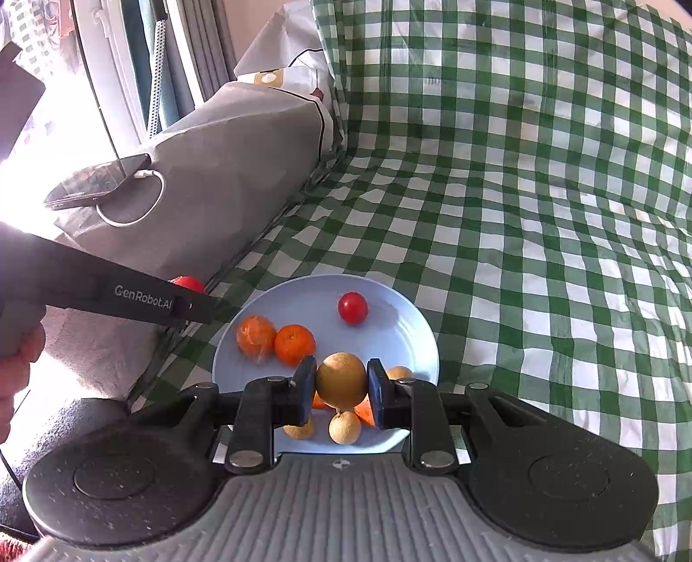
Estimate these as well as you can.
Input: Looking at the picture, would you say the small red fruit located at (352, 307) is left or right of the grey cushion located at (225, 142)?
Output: right
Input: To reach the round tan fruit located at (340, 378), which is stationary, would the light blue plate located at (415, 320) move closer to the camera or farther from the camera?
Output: closer
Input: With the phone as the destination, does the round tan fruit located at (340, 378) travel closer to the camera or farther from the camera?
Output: farther
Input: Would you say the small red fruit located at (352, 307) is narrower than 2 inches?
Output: yes
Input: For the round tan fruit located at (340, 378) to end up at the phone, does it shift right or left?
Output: left
